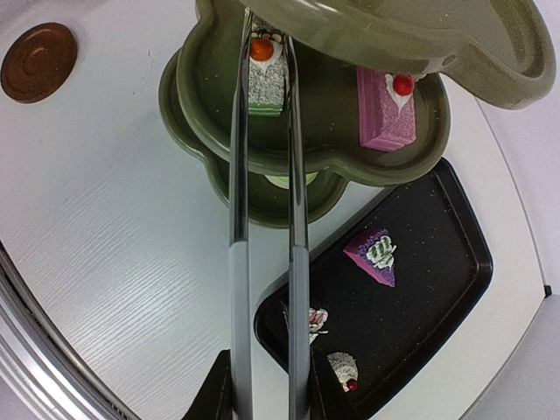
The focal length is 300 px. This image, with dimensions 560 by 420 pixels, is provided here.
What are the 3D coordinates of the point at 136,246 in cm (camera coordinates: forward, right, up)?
(29.2, -14.4, -3.7)

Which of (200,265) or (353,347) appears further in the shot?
(353,347)

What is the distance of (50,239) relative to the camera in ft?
0.875

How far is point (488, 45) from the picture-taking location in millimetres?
101

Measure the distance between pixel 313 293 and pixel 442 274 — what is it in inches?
8.24

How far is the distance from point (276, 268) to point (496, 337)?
0.472 m

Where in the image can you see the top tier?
(394, 35)

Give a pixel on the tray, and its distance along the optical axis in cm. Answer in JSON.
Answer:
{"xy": [437, 263], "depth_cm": 38.9}

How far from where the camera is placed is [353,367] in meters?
0.323

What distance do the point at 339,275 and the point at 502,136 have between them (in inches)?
16.49

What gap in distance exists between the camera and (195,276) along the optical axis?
30.7cm

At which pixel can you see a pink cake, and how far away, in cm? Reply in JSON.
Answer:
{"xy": [385, 109], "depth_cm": 17.8}

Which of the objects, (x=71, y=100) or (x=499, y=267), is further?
(x=499, y=267)

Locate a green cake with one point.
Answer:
(265,79)

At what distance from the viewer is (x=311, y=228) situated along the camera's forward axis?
13.41 inches

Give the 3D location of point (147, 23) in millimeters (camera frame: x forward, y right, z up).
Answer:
(297, -155, 229)

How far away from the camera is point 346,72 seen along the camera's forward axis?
207 millimetres

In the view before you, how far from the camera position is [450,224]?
0.397 m

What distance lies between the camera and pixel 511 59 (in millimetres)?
100

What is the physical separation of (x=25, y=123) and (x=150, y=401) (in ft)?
1.177

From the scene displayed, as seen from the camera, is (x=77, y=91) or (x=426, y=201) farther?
(x=426, y=201)

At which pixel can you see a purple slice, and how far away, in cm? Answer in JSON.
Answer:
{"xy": [372, 255], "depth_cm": 31.8}
